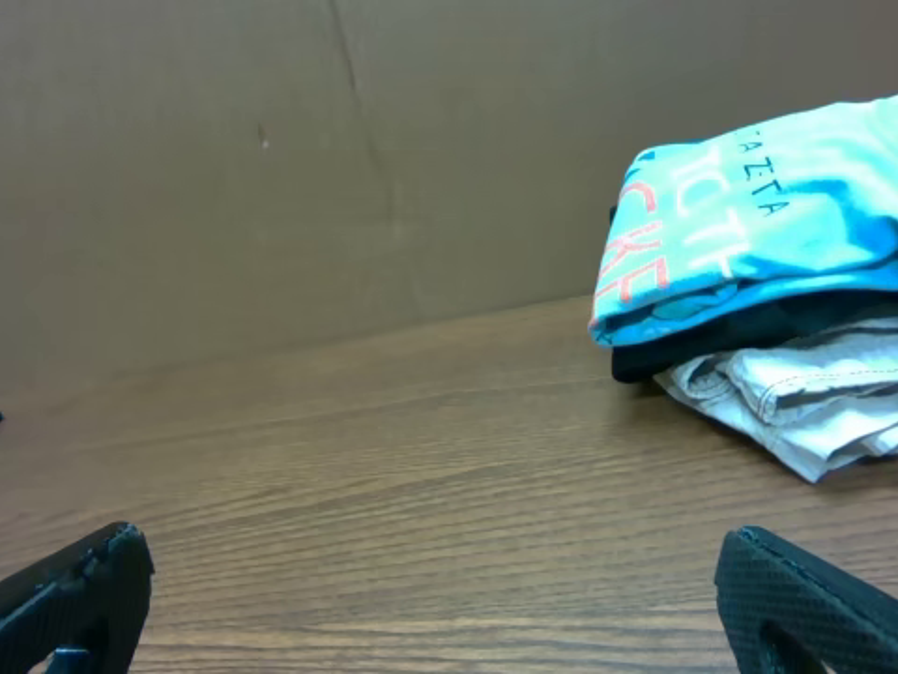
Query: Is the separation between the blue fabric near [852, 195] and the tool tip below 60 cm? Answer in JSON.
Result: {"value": true}
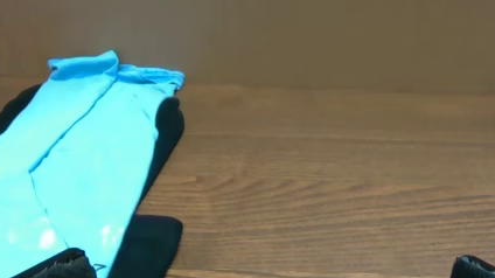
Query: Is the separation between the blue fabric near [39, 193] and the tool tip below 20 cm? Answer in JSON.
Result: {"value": false}
